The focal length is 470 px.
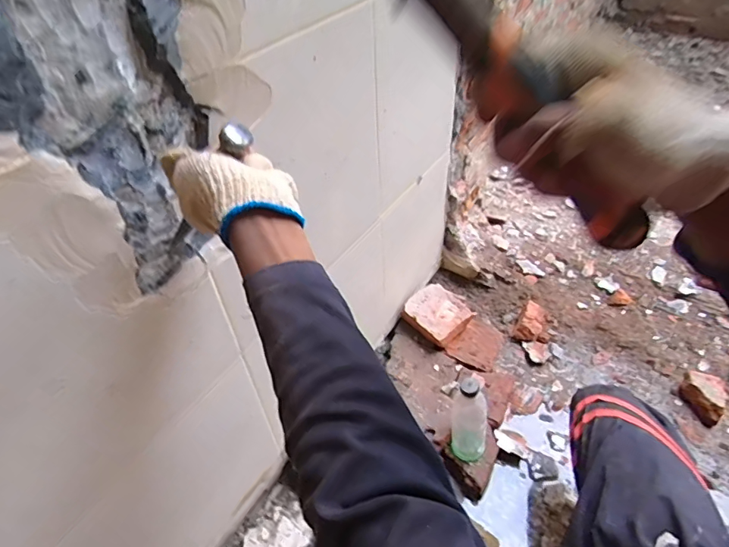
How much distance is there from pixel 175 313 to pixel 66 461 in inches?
6.47

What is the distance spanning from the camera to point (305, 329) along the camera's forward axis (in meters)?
0.308

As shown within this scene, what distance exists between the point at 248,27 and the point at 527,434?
809 mm

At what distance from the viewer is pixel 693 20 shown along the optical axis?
200.4cm

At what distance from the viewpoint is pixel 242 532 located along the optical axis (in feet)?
2.597

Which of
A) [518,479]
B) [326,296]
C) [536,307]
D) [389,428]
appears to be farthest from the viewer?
[536,307]

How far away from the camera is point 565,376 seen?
0.971 metres

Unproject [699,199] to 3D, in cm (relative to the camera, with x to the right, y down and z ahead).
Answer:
(19.0, -4.2, 26.8)

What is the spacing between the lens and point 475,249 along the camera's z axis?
1120 millimetres

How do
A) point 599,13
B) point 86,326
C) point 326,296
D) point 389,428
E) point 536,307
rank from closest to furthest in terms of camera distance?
point 389,428, point 326,296, point 86,326, point 536,307, point 599,13

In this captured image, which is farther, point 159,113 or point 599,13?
point 599,13

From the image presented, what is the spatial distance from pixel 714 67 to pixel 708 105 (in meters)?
0.345

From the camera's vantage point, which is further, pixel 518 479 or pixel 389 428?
pixel 518 479

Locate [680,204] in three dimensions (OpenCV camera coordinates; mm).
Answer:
(184, -40, 275)

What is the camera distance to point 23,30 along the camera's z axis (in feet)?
1.023

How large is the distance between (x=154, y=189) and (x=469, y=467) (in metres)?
0.672

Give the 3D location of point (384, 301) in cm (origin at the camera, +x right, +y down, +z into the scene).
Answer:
(4.3, 5.9, 101.0)

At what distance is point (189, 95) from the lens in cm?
42.0

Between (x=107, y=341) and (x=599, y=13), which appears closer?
(x=107, y=341)

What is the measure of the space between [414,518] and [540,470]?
688 mm

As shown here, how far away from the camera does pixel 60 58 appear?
1.097 ft

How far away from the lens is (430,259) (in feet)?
3.584

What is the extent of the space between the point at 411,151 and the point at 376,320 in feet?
1.191
